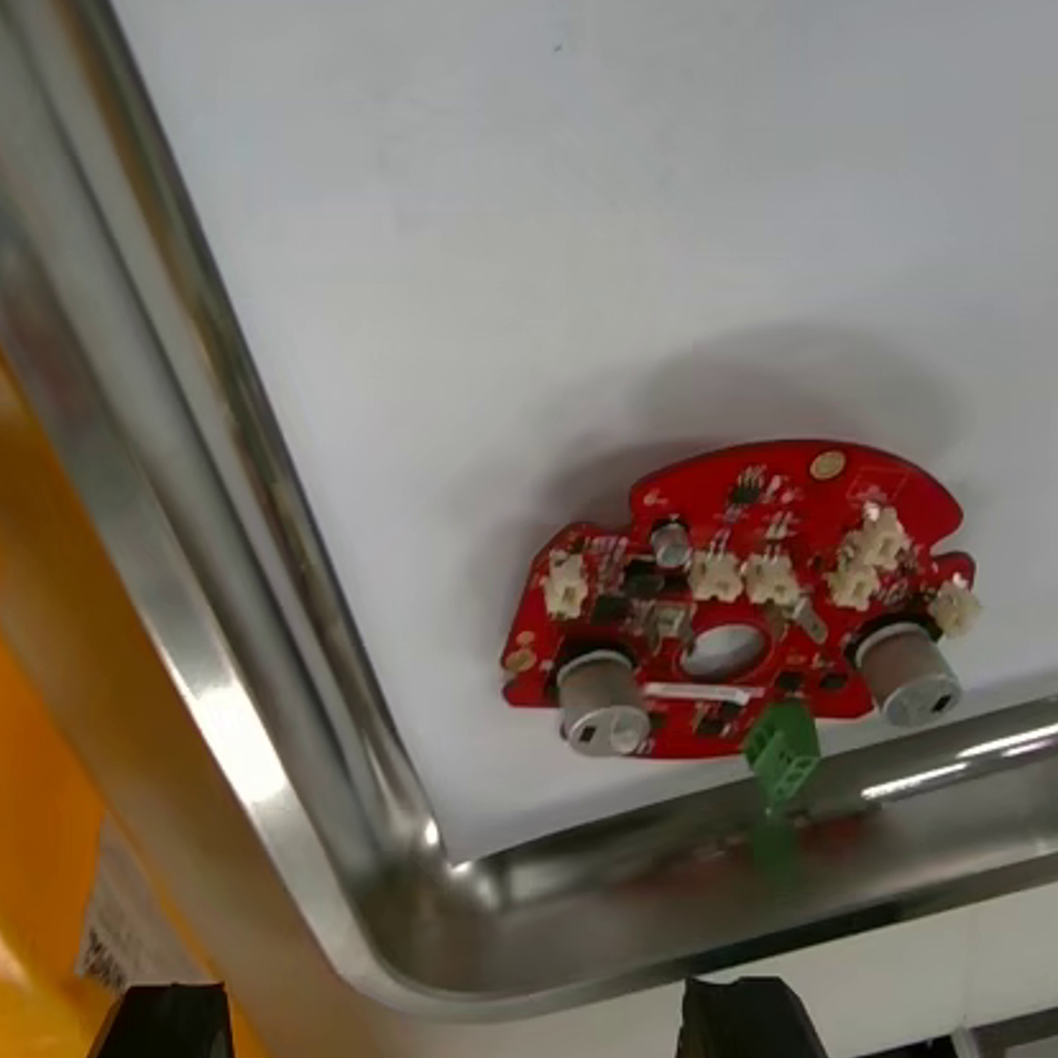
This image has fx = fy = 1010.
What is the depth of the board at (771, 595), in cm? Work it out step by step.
Actual size ≈ 9.2 cm
Endpoints: (506, 639), (972, 562)
Size in the image = √((972 - 506)² + (639 - 562)²) = 472 px
Distance from the camera = focal length · actual size / size in the image = 1010 · 9.2 / 472 = 19.7 cm
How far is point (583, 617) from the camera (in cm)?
19.3
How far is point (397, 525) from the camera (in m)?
0.189
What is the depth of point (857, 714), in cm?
22.4
